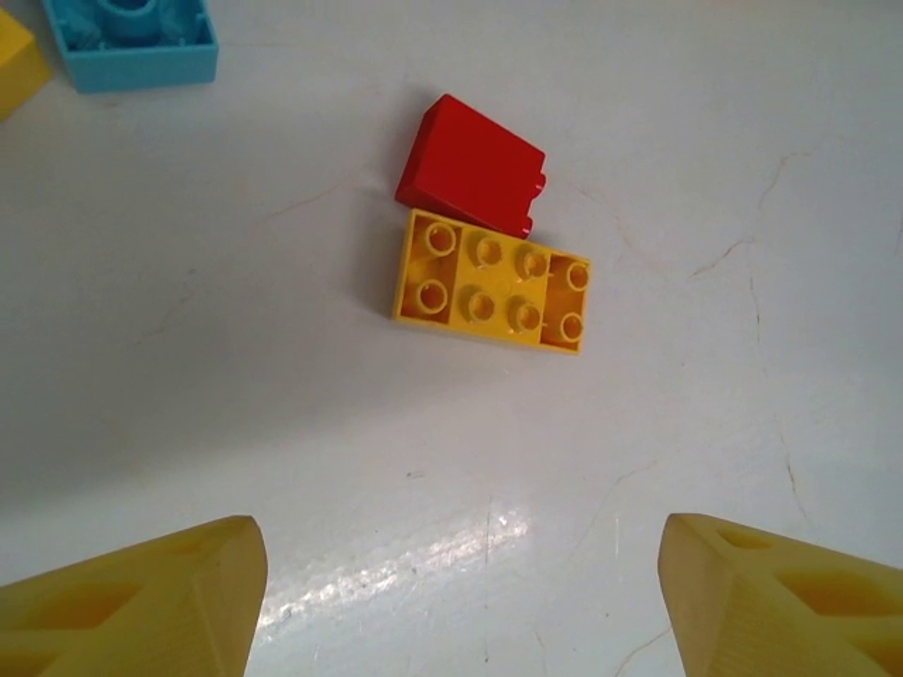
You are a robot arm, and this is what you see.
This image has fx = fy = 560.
From the camera's view, the space between the loose yellow brick at (x=487, y=282) and the loose blue brick at (x=134, y=43) lies on which side of the loose blue brick at (x=134, y=43), right or left? right
From the camera's perspective, is 'to the right of the loose yellow brick at (x=487, y=282)' a wrong description of where the loose blue brick at (x=134, y=43) is? yes
